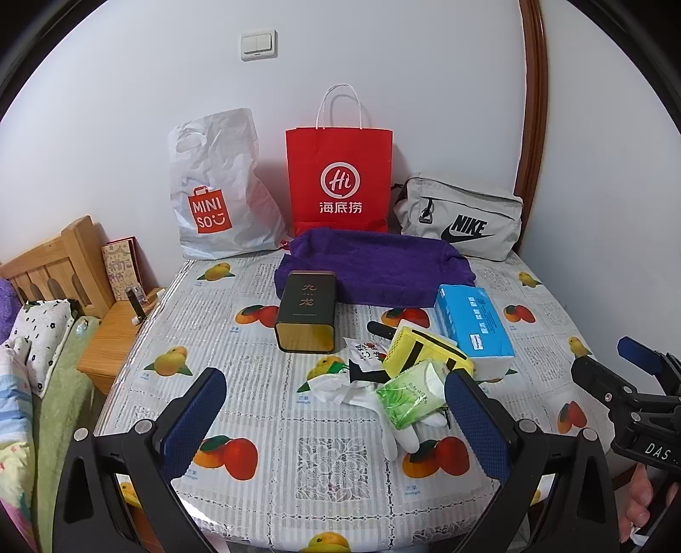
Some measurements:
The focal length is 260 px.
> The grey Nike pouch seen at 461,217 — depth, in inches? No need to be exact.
22 in
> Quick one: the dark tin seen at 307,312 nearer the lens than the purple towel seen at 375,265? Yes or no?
Yes
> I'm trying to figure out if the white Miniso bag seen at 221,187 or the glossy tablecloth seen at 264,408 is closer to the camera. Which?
The glossy tablecloth
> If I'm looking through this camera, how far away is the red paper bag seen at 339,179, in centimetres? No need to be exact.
53 cm
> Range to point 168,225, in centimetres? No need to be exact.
66 cm
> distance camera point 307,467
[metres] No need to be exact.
0.24 m
